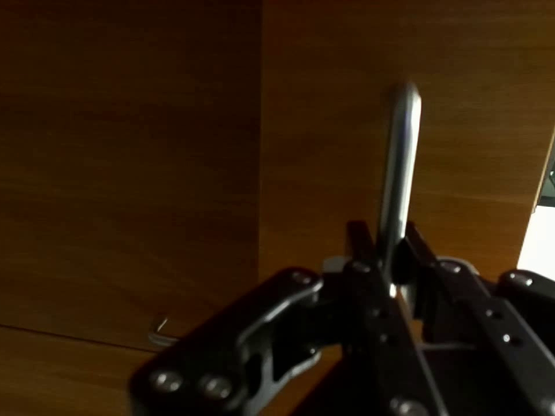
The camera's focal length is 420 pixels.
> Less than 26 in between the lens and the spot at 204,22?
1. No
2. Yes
2
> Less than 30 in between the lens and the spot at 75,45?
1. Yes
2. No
1
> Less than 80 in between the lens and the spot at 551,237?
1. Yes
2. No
2
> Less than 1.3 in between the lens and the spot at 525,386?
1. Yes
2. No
2
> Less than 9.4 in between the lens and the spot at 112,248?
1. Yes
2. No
2
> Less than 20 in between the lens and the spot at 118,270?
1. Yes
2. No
1
